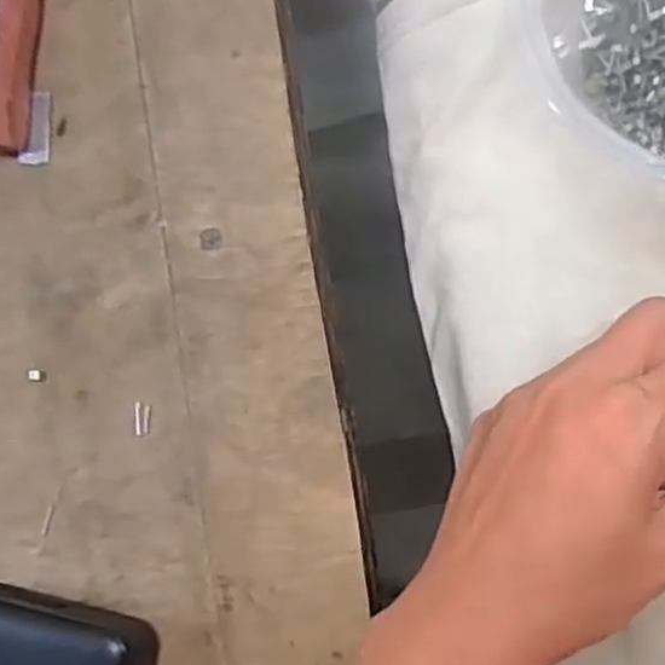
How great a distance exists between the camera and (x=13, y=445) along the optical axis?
32.5 centimetres

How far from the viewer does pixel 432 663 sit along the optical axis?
0.221 meters

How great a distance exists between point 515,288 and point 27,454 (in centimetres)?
18.7

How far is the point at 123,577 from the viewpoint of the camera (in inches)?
11.85

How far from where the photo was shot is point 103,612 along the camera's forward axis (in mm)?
303

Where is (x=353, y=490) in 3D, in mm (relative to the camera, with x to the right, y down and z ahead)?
(8, 53, 280)

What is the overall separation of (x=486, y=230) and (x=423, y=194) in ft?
0.096

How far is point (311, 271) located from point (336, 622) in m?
0.118

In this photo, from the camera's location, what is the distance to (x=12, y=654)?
0.949ft

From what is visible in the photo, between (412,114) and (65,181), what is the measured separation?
0.127 m

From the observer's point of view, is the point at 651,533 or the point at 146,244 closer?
the point at 651,533

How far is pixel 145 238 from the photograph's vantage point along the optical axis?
312 millimetres

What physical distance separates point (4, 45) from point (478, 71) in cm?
16.4

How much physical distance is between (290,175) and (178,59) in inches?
2.32

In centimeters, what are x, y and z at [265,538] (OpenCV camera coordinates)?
(-2.2, 7.1, 28.8)

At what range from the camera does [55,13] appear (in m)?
0.330

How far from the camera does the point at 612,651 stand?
275mm

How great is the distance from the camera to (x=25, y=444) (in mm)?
323

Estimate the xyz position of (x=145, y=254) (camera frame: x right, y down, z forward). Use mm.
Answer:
(-64, -25, 312)
